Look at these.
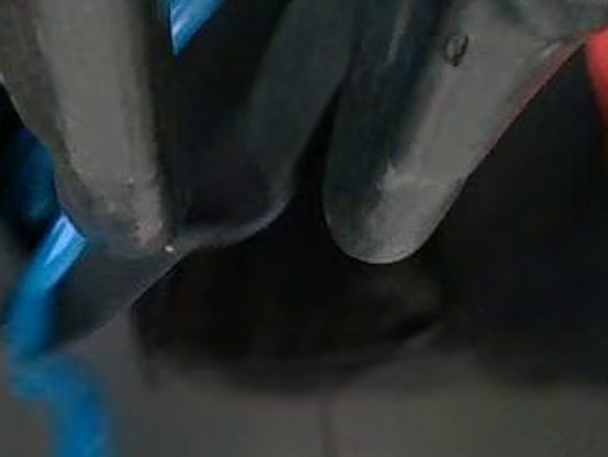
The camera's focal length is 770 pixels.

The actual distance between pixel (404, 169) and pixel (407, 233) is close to 1.6 centimetres.
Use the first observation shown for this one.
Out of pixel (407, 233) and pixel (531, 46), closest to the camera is pixel (531, 46).
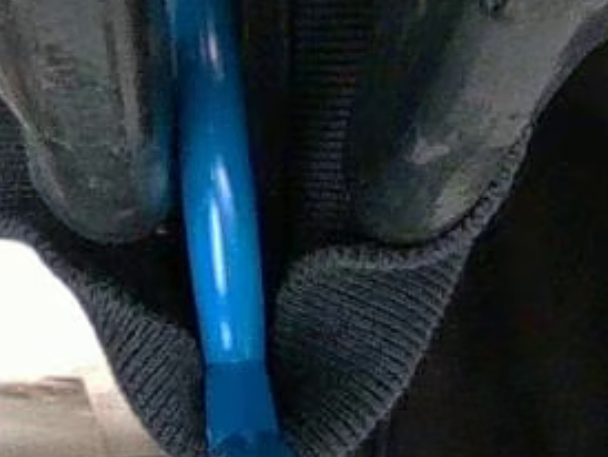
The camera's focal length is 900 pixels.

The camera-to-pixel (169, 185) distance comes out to 9.0 centimetres.
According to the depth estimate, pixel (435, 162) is 7.6 centimetres from the camera.
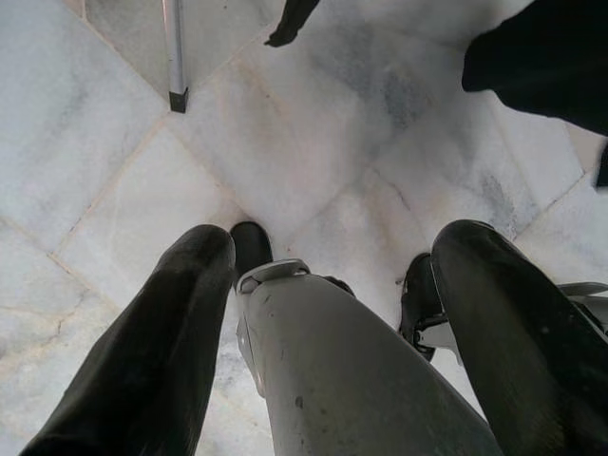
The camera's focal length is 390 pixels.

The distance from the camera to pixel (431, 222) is 67.6 centimetres.
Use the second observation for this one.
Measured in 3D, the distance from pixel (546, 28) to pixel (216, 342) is 4.7 centimetres.
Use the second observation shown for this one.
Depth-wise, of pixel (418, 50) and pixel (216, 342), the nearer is pixel (418, 50).
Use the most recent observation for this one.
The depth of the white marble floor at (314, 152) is 63.4 centimetres.
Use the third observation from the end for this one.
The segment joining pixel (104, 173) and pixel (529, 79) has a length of 4.0 centimetres.
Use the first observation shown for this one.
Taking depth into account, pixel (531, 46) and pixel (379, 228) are 3.4 centimetres apart.
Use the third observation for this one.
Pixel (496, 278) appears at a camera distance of 7.6 centimetres.
